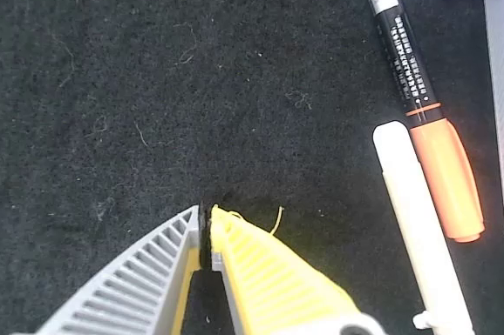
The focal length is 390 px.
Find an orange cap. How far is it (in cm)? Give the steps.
Position in the image: (441, 153)
Endpoints: (430, 123), (471, 240)
Size in the image = √((471 − 430)² + (240 − 123)²) = 124 px
Actual size ≈ 4.2 cm
Depth = focal length × actual size / size in the image = 390 × 4.2 / 124 = 13.2 cm
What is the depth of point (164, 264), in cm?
10.2
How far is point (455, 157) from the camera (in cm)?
13.6
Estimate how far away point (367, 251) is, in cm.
13.9
